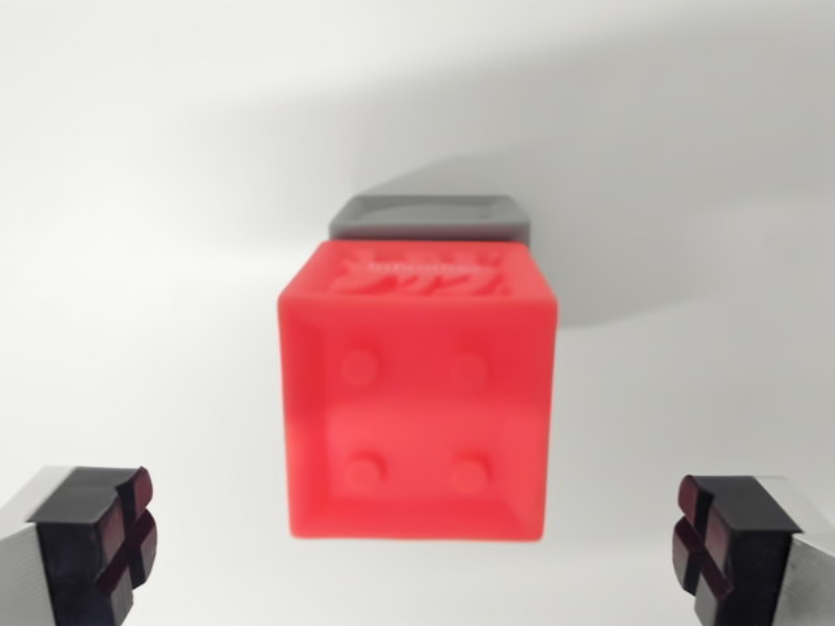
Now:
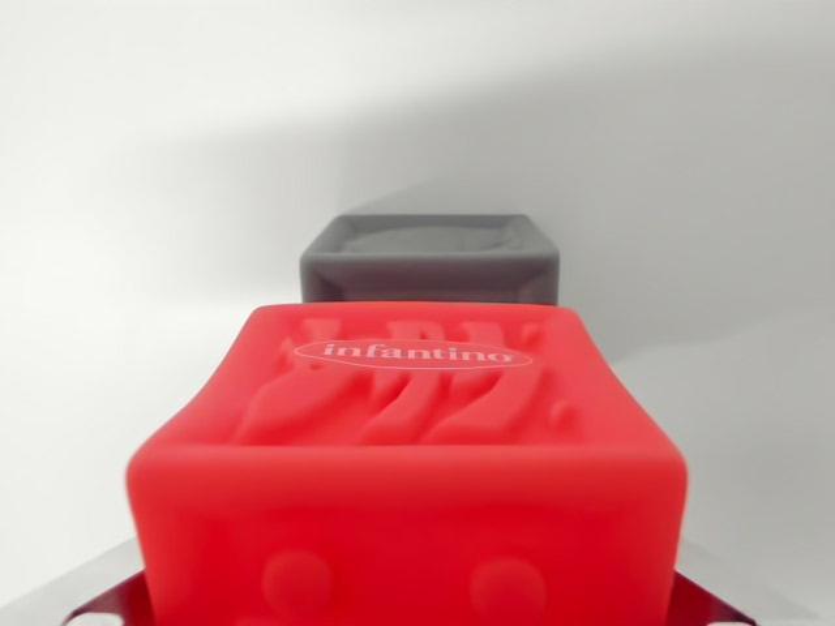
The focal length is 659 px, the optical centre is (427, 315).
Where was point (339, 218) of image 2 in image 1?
[356, 197]
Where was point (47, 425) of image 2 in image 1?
[109, 369]
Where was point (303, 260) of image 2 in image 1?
[331, 225]
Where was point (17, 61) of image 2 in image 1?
[94, 66]
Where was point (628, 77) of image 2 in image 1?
[591, 83]
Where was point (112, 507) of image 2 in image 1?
[162, 440]
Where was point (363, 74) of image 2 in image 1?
[376, 79]
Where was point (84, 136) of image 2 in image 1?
[147, 127]
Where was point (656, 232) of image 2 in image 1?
[616, 210]
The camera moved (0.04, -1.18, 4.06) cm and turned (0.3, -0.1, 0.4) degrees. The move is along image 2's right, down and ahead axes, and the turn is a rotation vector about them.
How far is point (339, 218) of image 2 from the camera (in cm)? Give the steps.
Same point in image 1: (356, 197)
Lens distortion: small
Without the rotation = (356, 197) rotated by (-0.3, 0.1, -0.4) degrees = (356, 201)
Parallax in x = 356 - 339 = 17 px
Pixels from centre = 356 - 427 = -71 px
Depth = (focal length × move right - pixels from centre × move ahead) / parallax = (659 × 0.04 - (-71) × 4.06) / 17 = (26.36 - (-288.26)) / 17 = 314.62 / 17 = 18.5 cm
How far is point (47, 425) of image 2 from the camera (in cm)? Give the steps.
Same point in image 1: (109, 369)
Lens distortion: small
Without the rotation = (109, 369) rotated by (-0.3, 0.1, -0.4) degrees = (111, 375)
Parallax in x = 111 - 47 = 64 px
Pixels from centre = 111 - 427 = -316 px
Depth = (focal length × move right - pixels from centre × move ahead) / parallax = (659 × 0.04 - (-316) × 4.06) / 64 = (26.36 - (-1282.96)) / 64 = 1309.32 / 64 = 20.5 cm
